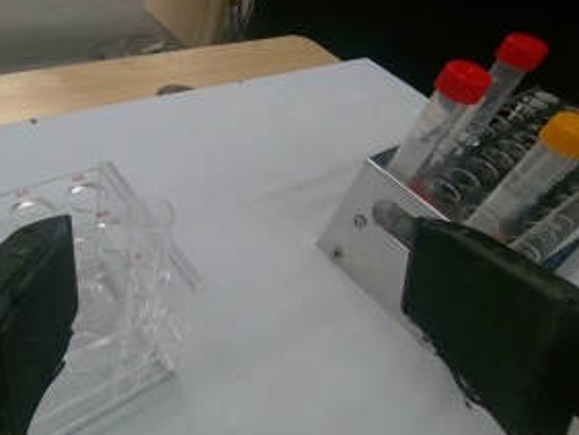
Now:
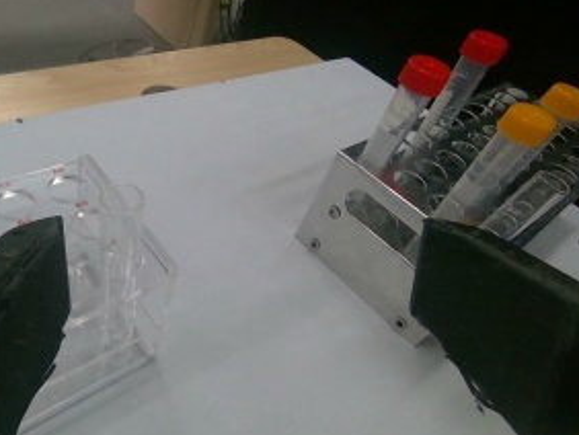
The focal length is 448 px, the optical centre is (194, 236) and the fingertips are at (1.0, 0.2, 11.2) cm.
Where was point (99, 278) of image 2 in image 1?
[120, 291]
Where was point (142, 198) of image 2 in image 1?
[172, 213]
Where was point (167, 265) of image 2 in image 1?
[193, 281]
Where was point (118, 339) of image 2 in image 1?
[136, 353]
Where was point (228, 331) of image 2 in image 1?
[250, 344]
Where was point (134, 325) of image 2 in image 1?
[155, 340]
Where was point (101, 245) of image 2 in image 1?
[123, 258]
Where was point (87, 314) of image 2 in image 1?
[110, 335]
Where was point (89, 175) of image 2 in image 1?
[110, 183]
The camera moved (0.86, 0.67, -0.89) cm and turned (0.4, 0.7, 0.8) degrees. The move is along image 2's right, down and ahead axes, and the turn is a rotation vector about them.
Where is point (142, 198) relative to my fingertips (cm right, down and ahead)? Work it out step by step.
Match in image 1: (172, 213)
Lens distortion: small
Corrected for the turn = (172, 213) rotated by (-0.4, -0.7, -0.8) degrees = (166, 216)
Parallax in x = 166 - 142 = 24 px
Pixels from centre = 166 - 194 = -28 px
Depth = (focal length · move right - pixels from centre · move ahead) / parallax = (448 · 0.86 - (-28) · (-0.89)) / 24 = (385.28 - 24.92) / 24 = 360.36 / 24 = 15.0 cm
Right of the camera = (x - centre x) · depth / focal length = (142 - 194) · 15.0 / 448 = -1.7 cm
Down from the camera = (y - centre y) · depth / focal length = (198 - 236) · 15.0 / 448 = -1.3 cm
From the fingertips = (right, down, depth) - fingertips = (-1.7, -1.3, 15.0) - (1.0, 0.2, 11.2) = (-2.7, -1.5, 3.8) cm
Between the fingers? no
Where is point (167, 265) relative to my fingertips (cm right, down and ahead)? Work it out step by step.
Match in image 1: (193, 281)
Lens distortion: small
Corrected for the turn = (193, 281) rotated by (-0.4, -0.7, -0.8) degrees = (188, 284)
Parallax in x = 188 - 167 = 21 px
Pixels from centre = 188 - 194 = -6 px
Depth = (focal length · move right - pixels from centre · move ahead) / parallax = (448 · 0.86 - (-6) · (-0.89)) / 21 = (385.28 - 5.34) / 21 = 379.94 / 21 = 18.1 cm
Right of the camera = (x - centre x) · depth / focal length = (167 - 194) · 18.1 / 448 = -1.1 cm
Down from the camera = (y - centre y) · depth / focal length = (265 - 236) · 18.1 / 448 = 1.2 cm
From the fingertips = (right, down, depth) - fingertips = (-1.1, 1.2, 18.1) - (1.0, 0.2, 11.2) = (-2.1, 1.0, 6.9) cm
Between the fingers? no
